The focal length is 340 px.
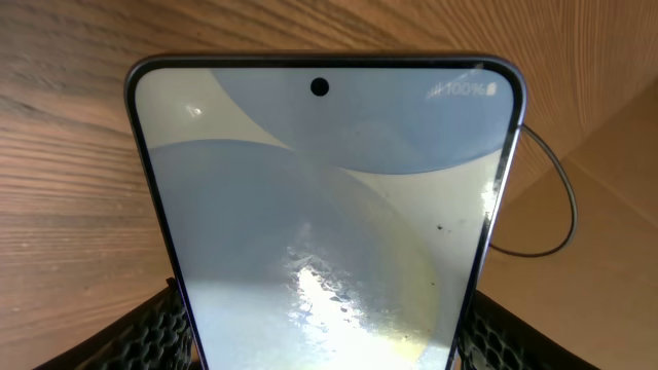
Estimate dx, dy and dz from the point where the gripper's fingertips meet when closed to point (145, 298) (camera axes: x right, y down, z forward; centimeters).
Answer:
(-15.2, 6.0, 18.0)

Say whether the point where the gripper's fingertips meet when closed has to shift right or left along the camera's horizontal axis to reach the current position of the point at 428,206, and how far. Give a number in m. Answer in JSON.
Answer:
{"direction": "right", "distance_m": 0.022}

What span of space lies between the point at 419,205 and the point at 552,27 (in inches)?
12.87

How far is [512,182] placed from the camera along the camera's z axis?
669mm

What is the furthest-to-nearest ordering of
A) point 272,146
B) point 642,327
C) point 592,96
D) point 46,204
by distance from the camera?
point 642,327 > point 592,96 > point 46,204 > point 272,146

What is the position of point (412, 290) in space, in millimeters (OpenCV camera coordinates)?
(20, 26, 82)

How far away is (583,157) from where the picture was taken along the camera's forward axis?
74.4cm

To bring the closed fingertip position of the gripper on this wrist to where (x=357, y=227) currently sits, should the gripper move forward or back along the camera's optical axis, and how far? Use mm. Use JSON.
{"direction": "back", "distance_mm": 21}

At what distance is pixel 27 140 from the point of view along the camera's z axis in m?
0.139

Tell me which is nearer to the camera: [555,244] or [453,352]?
[453,352]

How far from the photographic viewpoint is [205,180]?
7.0 cm

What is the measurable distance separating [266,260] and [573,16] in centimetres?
37.3

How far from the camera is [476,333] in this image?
8.3cm

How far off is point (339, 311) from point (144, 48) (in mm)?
130

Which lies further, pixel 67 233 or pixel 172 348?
pixel 67 233

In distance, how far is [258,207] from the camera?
0.073 metres

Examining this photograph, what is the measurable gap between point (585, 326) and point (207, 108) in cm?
93.8

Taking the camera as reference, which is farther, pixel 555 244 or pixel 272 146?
pixel 555 244

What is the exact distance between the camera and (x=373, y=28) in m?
0.192

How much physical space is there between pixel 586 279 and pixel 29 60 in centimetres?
94.1

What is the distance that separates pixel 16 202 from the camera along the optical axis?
15.6 cm

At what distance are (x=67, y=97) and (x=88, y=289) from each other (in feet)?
0.511

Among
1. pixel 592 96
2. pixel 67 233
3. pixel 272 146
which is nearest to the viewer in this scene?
pixel 272 146

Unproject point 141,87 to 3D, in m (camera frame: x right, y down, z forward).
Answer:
(-0.035, -0.018, 0.062)

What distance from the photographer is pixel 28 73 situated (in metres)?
0.123

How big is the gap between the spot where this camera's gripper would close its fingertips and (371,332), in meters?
0.015

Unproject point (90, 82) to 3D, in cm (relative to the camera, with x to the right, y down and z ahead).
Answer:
(-9.8, -4.2, 13.6)
